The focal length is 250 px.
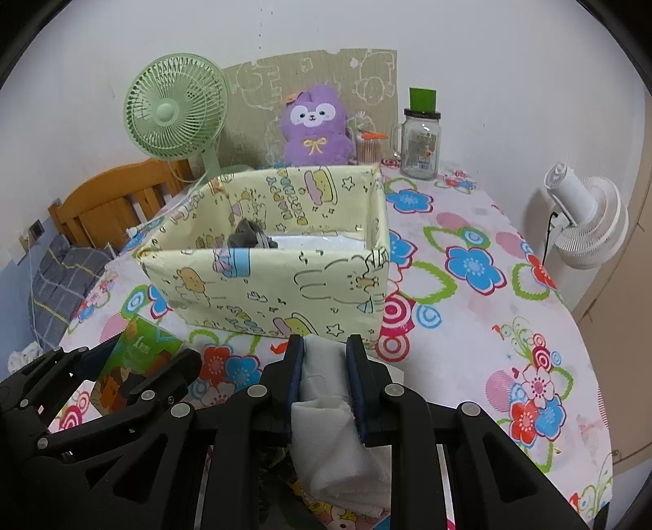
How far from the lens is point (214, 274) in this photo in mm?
160

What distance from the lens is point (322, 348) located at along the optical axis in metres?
0.115

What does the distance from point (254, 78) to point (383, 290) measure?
58.8 cm

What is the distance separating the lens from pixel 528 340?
181mm

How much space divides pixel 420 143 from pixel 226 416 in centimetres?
49.3

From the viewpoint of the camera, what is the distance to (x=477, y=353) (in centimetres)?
18.4

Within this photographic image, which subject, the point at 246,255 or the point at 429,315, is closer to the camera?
the point at 246,255

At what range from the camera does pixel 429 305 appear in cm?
22.9

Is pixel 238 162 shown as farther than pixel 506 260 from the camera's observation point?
Yes

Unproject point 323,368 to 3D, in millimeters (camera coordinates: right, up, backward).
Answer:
(0, -39, -105)

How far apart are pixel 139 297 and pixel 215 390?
0.198 metres

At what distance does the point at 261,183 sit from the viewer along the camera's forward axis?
26.8cm

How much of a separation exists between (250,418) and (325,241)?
251 mm

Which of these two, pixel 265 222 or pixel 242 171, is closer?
pixel 265 222

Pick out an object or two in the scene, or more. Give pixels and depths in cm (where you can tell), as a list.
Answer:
- white fan [587, 220]
- green lid [423, 100]: 34.5 cm
- folded white cloth [330, 432]: 6.9 cm
- bench [469, 294]: 23.3 cm

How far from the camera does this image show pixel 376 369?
9.4cm

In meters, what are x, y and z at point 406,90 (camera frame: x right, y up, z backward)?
(0.187, 0.430, -0.430)

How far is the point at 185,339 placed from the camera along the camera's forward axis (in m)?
0.222
